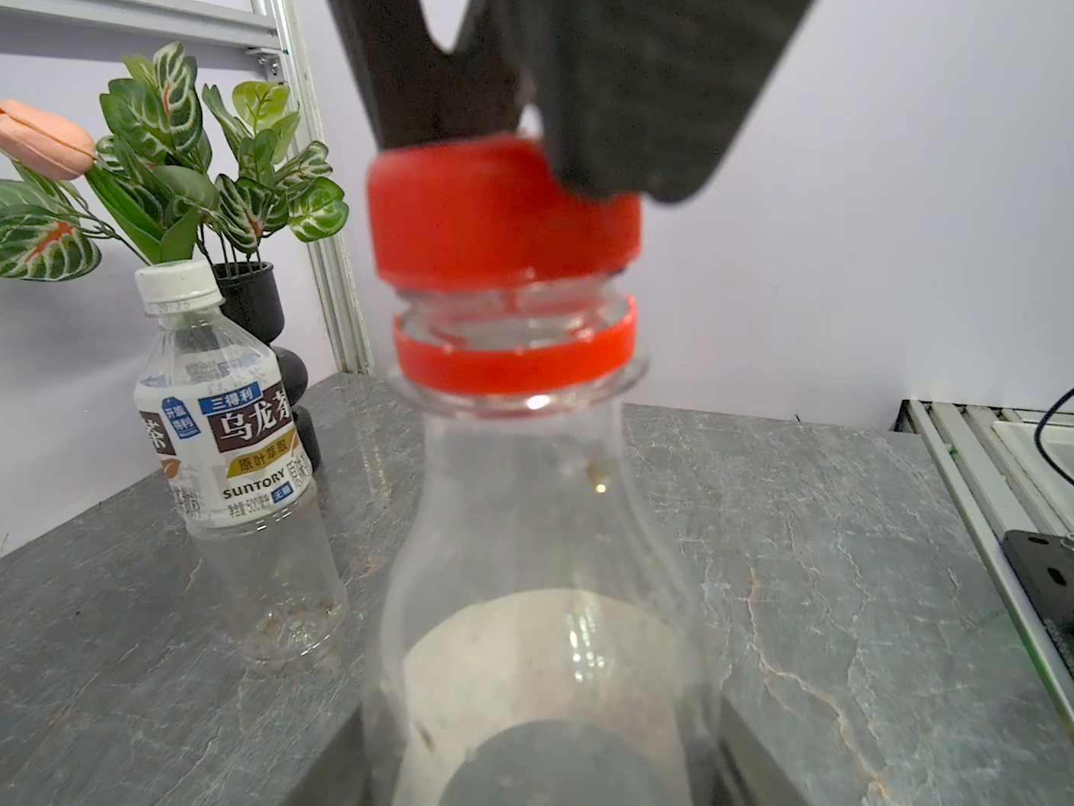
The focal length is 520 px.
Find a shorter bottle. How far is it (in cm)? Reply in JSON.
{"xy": [211, 401], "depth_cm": 23.3}
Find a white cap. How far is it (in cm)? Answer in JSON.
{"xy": [175, 286], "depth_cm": 22.7}
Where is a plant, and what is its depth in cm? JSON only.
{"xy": [32, 222], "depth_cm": 36.2}
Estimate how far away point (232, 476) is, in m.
0.246
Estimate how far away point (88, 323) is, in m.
0.488
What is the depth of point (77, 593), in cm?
37.2
